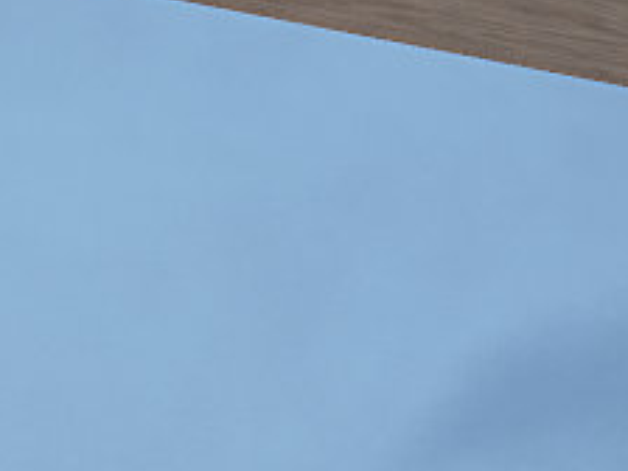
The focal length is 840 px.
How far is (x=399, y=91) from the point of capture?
0.18 meters

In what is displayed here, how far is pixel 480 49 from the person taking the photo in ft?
3.58

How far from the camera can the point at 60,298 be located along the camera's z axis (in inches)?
5.76

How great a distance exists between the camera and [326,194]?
16.5cm
